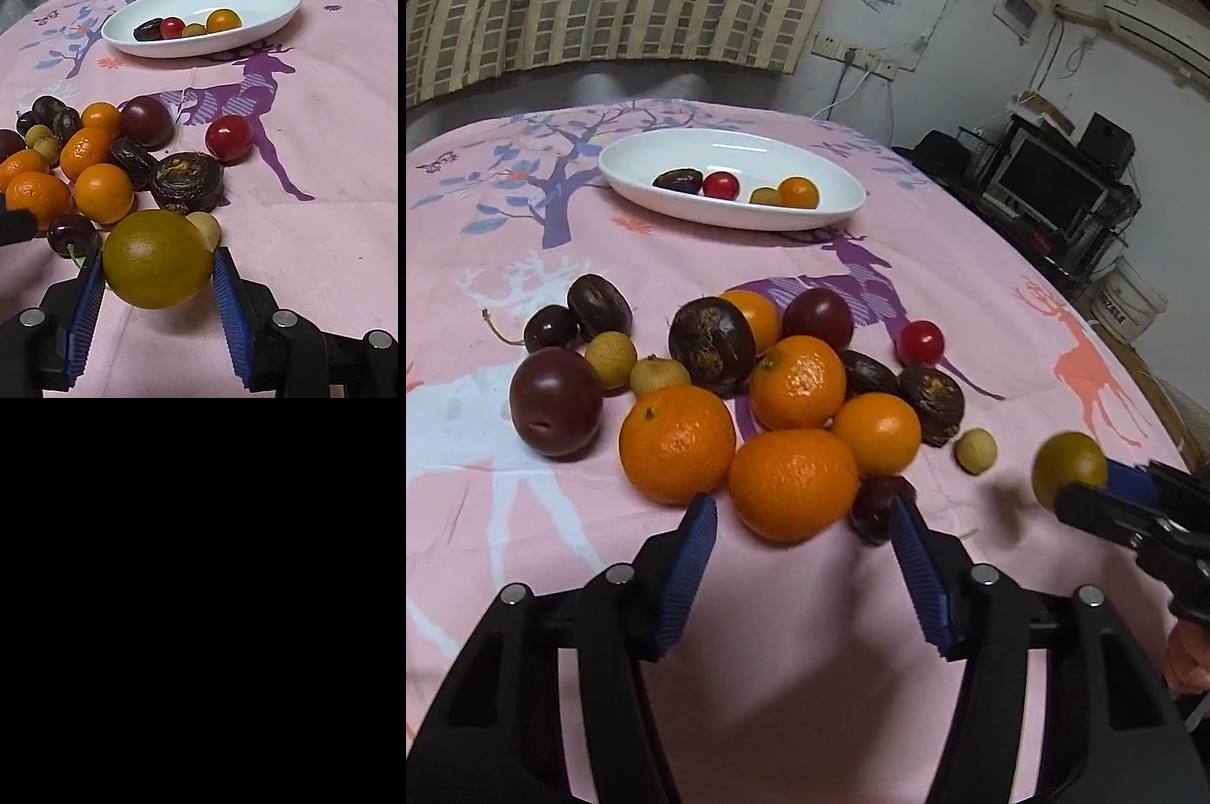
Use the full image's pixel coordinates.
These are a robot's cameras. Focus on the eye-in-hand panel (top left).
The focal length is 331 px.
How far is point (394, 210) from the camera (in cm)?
15.1
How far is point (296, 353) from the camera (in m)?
0.061
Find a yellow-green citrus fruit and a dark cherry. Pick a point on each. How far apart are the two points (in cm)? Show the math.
Yellow-green citrus fruit: at (157, 259), depth ≈ 11.4 cm
Dark cherry: at (72, 234), depth ≈ 18.2 cm
Offset across the image ≈ 4.9 cm
Depth offset = 18.2 − 11.4 = 6.8 cm
Total distance = √(offset across the image² + depth offset²) = √(4.9² + 6.8²) = 8.4 cm
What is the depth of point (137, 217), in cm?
12.6
